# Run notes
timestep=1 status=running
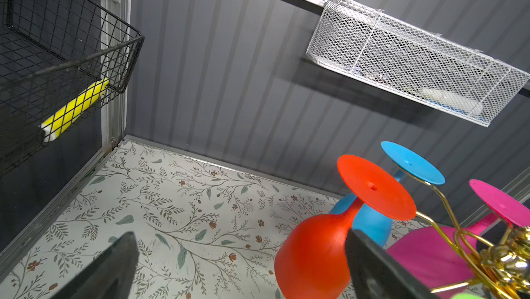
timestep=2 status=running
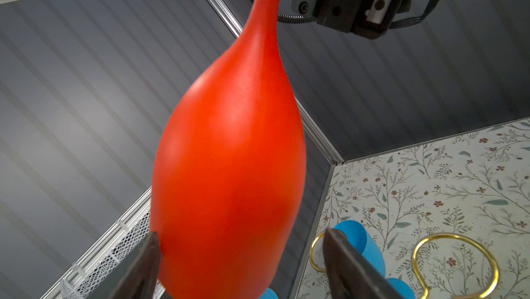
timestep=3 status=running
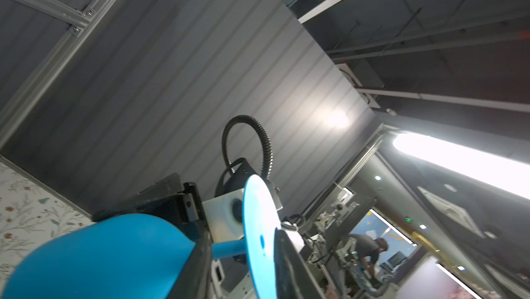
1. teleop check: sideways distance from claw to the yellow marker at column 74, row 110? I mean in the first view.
left 16.3 cm
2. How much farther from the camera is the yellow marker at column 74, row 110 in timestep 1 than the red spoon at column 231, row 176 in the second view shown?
13.4 cm
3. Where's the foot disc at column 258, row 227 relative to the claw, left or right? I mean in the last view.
right
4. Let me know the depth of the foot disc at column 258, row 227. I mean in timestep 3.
~12.0 cm
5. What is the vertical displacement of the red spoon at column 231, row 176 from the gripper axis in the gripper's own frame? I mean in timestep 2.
up 3.6 cm
